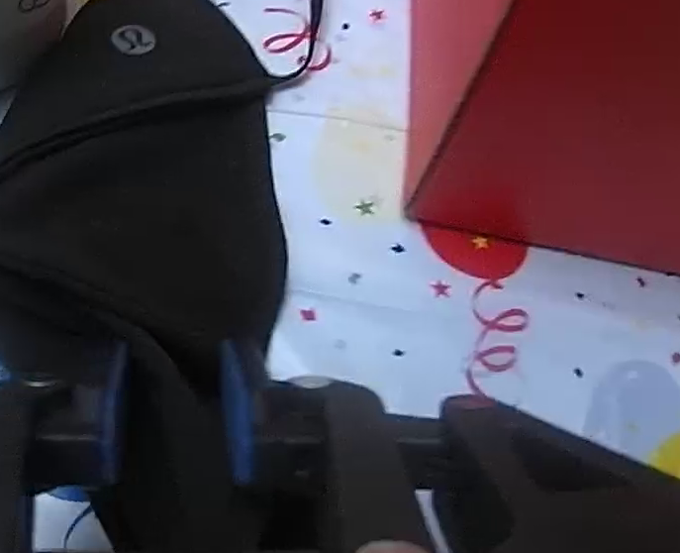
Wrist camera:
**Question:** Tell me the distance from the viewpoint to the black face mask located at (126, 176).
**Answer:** 18.9 cm

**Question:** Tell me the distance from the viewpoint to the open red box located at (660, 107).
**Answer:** 16.0 cm

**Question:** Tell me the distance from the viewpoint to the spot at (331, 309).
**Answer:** 20.4 cm

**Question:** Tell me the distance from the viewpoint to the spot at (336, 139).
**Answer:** 23.0 cm

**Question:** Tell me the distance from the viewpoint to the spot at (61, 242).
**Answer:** 16.2 cm

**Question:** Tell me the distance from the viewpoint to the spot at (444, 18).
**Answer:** 20.4 cm

